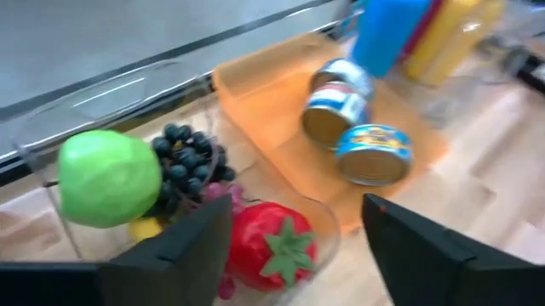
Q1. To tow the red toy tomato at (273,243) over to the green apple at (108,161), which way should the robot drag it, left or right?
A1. Left.

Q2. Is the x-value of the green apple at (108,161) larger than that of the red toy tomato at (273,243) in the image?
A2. No.

